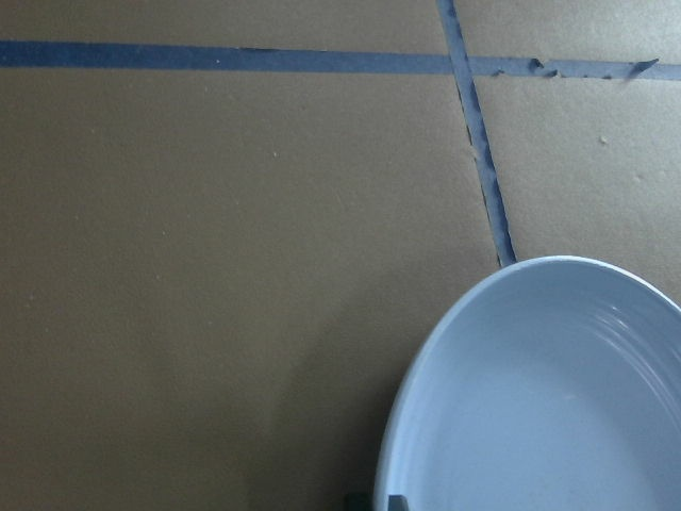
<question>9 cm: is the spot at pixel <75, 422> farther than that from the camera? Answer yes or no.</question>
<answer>yes</answer>
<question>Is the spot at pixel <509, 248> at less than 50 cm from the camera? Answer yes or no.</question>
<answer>yes</answer>
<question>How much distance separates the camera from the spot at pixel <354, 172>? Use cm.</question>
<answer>Its depth is about 21.4 cm.</answer>
